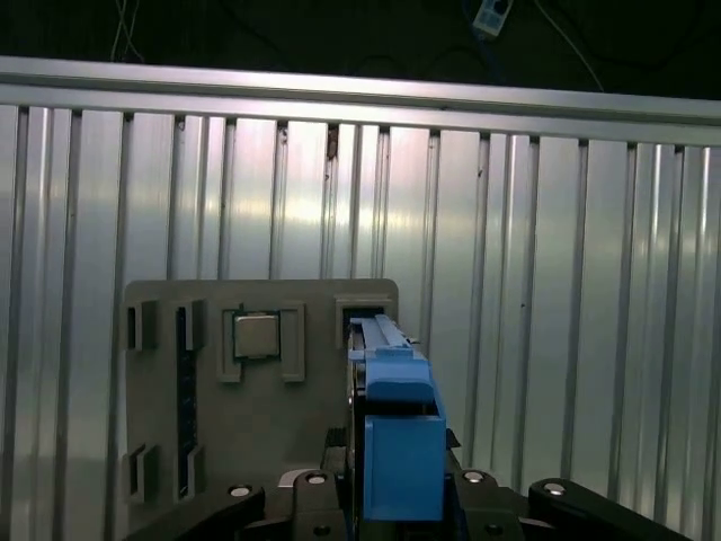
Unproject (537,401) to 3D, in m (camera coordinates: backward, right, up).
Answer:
(-0.355, 0.144, -0.101)

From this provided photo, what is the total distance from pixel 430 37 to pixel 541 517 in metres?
1.29

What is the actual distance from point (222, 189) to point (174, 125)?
0.208ft

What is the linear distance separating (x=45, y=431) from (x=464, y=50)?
1.23 m

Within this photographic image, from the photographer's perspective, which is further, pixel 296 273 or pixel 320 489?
pixel 296 273

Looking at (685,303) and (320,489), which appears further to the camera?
(685,303)

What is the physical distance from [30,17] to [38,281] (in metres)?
1.22

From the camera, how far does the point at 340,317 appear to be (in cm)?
32.6

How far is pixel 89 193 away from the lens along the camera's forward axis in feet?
1.14

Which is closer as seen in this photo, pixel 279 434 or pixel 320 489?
pixel 320 489

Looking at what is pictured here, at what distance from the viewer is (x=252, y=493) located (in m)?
0.10

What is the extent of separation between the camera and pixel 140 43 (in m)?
1.16

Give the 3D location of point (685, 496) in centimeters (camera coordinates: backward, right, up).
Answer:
(-35.9, 26.6, -17.9)

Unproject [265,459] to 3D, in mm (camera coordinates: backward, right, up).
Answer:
(-341, -71, -141)

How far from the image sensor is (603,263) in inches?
14.06

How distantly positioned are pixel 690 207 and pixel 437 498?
1.211ft

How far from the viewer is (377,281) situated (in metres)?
0.34

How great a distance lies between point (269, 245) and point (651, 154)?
0.32 metres

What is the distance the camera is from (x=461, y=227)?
13.95 inches

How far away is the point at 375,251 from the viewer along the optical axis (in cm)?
35.2

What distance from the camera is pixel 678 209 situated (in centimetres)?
36.2
